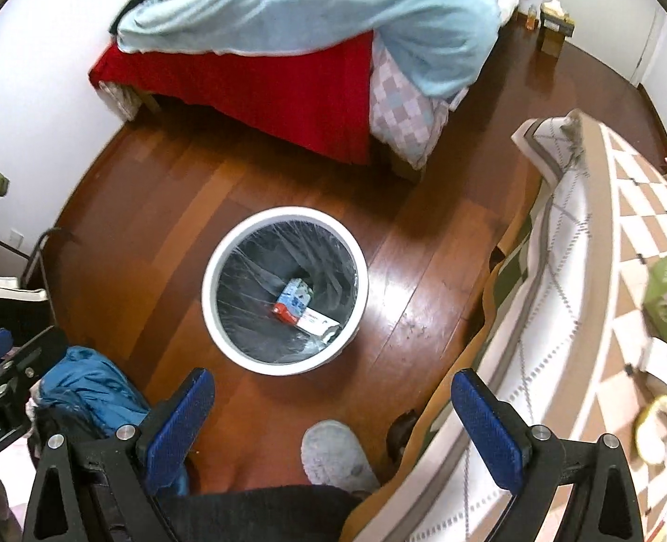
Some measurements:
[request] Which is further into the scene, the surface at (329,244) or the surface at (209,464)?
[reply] surface at (209,464)
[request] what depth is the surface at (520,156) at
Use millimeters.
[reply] 706
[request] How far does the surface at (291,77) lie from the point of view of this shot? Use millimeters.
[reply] 490
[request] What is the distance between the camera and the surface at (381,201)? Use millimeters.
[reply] 712
